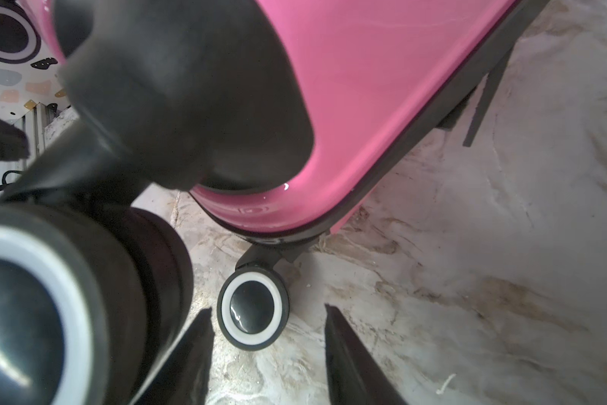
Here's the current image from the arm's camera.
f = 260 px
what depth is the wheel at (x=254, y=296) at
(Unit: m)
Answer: around 0.18 m
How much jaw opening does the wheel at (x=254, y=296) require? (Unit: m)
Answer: around 0.05 m
